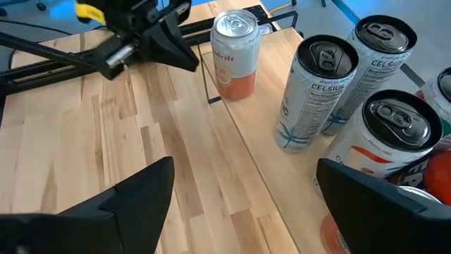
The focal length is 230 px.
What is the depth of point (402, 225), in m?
0.061
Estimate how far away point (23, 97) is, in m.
0.586
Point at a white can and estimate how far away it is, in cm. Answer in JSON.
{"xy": [390, 134], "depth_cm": 16.5}
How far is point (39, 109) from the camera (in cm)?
56.4
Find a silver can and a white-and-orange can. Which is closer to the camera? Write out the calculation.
Silver can: at (325, 63), depth ~ 20.2 cm
White-and-orange can: at (235, 31), depth ~ 28.3 cm
Comparison: 20.2 < 28.3
Closer to the camera: silver can
